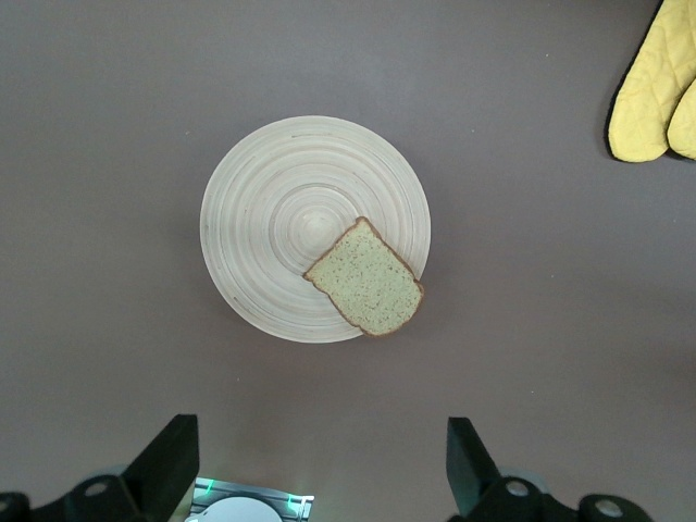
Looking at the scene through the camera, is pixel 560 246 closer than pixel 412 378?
Yes

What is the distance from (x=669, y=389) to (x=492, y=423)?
0.290m

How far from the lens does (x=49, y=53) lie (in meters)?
0.508

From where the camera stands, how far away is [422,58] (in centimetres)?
52.8

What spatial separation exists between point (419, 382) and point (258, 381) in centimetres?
24.6

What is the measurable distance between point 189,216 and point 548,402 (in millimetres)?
614

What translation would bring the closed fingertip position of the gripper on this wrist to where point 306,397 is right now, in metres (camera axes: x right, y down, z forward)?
(-0.059, 0.141, 0.485)

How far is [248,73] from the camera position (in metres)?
0.526

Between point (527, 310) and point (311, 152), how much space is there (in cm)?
38.8

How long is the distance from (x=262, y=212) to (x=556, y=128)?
1.332 ft

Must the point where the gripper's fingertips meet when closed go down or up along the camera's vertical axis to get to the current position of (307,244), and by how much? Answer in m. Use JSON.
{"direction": "up", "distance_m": 0.092}

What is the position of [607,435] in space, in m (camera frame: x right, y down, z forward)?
(0.423, 0.281, 0.690)

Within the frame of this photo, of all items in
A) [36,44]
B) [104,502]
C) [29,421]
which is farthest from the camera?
[29,421]

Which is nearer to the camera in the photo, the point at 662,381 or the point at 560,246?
the point at 560,246

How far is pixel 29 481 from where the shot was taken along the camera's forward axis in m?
0.669

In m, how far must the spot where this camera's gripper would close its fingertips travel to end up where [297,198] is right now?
0.430

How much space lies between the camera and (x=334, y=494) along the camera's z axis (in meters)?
0.699

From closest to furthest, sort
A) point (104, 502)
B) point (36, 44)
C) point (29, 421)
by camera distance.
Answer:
point (104, 502) < point (36, 44) < point (29, 421)

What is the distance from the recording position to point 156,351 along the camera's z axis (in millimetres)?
619

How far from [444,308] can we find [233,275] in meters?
0.304

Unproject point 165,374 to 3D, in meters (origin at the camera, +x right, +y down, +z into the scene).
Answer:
(-0.278, 0.163, 0.629)

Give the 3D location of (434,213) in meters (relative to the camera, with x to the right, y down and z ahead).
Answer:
(0.115, -0.072, 0.585)

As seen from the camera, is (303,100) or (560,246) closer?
(303,100)

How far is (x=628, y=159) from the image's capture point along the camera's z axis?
1.844 ft

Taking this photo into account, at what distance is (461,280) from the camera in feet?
2.002

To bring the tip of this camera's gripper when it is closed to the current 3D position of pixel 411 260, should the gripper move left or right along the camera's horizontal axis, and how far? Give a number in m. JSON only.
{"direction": "right", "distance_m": 0.091}

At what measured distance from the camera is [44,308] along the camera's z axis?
0.593 m
